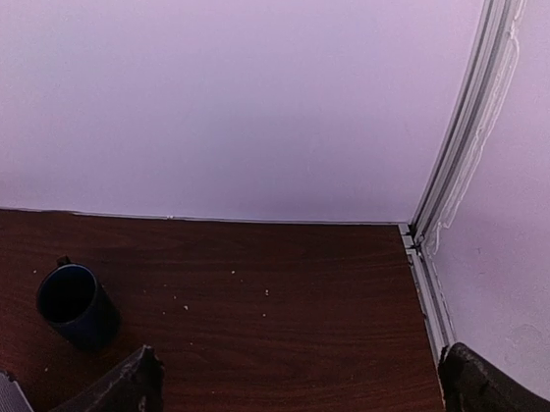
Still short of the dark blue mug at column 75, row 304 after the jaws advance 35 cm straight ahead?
No.
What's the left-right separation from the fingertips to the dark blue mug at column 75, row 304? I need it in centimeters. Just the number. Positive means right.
-30.4
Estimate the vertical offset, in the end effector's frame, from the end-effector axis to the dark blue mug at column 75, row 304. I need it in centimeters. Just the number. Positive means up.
-19.9
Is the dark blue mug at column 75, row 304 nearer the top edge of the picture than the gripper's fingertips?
Yes.
